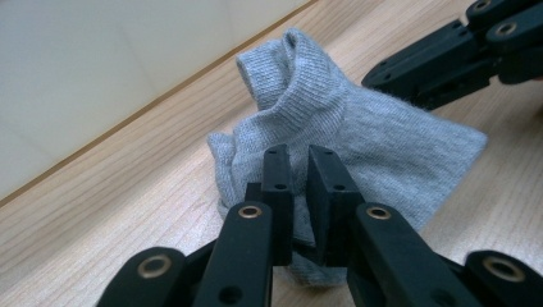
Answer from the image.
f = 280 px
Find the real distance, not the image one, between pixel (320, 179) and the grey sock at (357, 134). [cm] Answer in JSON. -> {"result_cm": 2.3}
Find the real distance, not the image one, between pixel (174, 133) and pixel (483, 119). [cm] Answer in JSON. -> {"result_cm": 15.5}
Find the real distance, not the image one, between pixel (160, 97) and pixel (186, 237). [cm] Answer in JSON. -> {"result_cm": 8.3}
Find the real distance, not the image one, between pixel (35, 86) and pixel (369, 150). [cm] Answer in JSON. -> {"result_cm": 12.6}
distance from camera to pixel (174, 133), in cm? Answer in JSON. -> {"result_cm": 14.4}
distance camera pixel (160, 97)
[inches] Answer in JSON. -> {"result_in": 6.1}
